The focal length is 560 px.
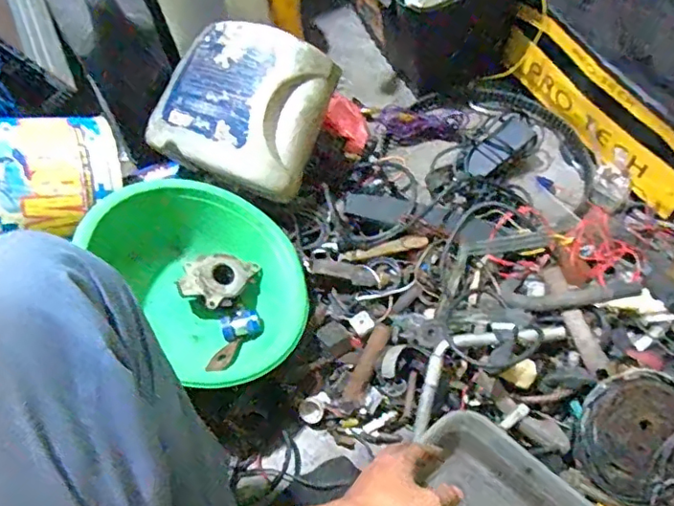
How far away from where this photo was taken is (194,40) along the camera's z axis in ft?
2.559

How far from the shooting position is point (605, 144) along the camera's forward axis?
85.0 centimetres

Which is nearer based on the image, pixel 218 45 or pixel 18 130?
pixel 18 130

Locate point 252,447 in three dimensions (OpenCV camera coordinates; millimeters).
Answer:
(-106, 244, 694)

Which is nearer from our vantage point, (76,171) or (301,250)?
(76,171)

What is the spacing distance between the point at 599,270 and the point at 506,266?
119 mm

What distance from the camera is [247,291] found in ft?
2.393

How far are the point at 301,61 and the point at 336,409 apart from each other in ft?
1.440

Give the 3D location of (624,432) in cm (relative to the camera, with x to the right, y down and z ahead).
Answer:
(30.6, 19.2, 60.3)

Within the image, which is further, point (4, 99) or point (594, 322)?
point (4, 99)

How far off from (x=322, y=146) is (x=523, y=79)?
1.205ft

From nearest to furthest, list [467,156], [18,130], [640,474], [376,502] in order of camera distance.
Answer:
1. [376,502]
2. [640,474]
3. [18,130]
4. [467,156]

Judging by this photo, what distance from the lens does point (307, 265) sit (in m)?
0.757

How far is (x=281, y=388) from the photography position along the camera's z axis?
706mm

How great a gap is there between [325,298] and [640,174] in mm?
493

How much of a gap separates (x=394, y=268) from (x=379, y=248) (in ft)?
0.115

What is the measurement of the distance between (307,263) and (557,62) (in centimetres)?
49.5

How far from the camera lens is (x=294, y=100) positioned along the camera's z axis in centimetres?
72.5

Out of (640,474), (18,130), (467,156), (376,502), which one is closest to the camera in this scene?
(376,502)

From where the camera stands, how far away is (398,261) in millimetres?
744

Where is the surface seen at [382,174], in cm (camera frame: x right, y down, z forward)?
(6.9, -12.0, 86.7)

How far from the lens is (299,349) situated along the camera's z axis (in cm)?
71.7

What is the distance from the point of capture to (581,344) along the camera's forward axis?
2.122 ft
